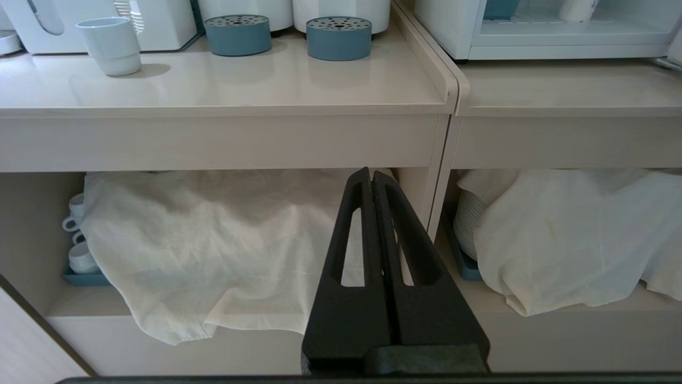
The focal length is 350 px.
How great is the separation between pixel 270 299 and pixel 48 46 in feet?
2.151

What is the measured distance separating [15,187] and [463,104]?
88.0 cm

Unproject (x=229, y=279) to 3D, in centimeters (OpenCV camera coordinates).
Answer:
(-26.1, 19.6, 79.3)

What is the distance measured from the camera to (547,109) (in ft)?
1.518

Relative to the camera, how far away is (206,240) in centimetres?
74.8

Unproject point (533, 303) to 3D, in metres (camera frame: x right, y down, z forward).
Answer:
(0.429, 0.244, 0.761)

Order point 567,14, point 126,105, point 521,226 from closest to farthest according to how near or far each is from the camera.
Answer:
point 126,105 < point 567,14 < point 521,226

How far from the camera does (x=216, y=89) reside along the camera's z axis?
50.8 cm

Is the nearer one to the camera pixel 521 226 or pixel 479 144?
pixel 479 144

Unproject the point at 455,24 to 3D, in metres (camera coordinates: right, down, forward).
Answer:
(0.187, -0.279, 0.560)

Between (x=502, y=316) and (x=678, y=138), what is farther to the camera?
(x=502, y=316)

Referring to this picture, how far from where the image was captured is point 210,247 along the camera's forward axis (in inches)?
29.73

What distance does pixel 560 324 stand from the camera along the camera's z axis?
0.807 meters

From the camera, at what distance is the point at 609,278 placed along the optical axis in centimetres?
76.5

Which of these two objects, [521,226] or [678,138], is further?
[521,226]

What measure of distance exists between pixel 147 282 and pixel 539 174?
872 mm

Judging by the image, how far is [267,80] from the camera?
1.759ft

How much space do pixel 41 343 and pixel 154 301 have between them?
12.26 inches

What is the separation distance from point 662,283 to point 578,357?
0.278 meters

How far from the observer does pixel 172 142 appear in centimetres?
49.1

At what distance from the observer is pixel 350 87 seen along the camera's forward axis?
1.674ft

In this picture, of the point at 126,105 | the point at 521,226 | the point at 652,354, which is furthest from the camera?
the point at 652,354

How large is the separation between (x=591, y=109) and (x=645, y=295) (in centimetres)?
62.8
